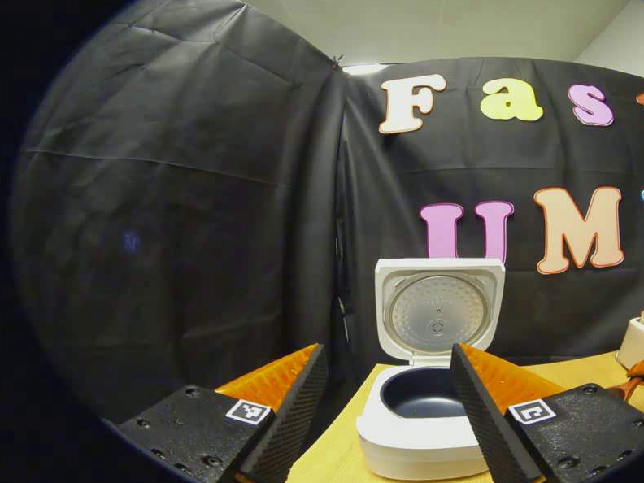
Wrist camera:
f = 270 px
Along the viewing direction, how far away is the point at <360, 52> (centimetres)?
98.0
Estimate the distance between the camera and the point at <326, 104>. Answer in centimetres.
96.0
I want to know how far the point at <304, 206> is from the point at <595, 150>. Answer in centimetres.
106.4
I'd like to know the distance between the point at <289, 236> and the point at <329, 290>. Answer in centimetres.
27.2
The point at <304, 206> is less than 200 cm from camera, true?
Yes.
